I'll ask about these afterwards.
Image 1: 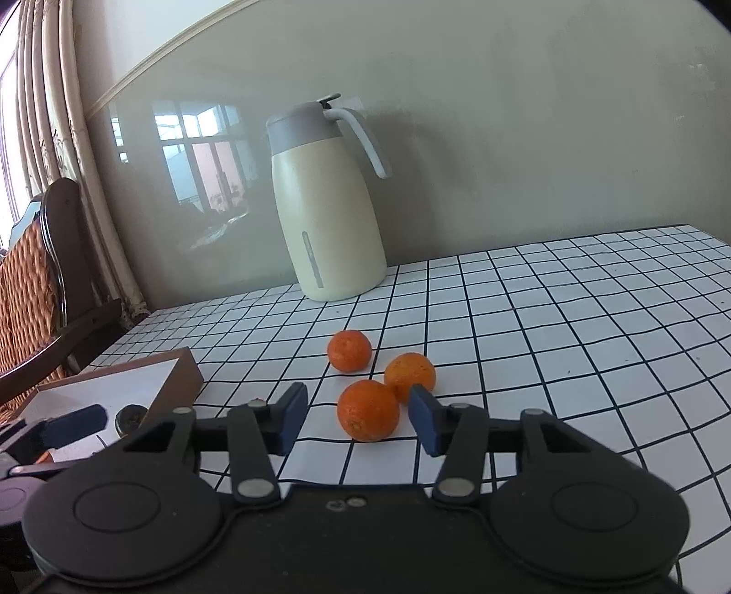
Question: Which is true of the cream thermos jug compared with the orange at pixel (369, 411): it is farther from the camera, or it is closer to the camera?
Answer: Farther.

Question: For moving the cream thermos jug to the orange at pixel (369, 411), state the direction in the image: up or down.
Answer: Down.

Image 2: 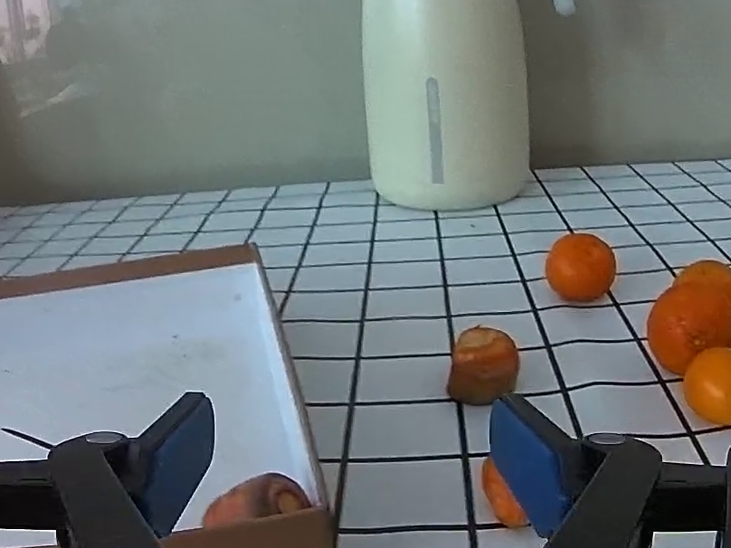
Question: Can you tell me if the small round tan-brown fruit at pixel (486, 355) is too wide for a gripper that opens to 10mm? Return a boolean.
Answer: True

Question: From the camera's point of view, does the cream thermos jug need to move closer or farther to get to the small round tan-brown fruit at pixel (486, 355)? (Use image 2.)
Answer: Closer.

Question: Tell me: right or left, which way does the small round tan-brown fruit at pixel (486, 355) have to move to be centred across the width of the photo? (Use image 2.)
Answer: Left.

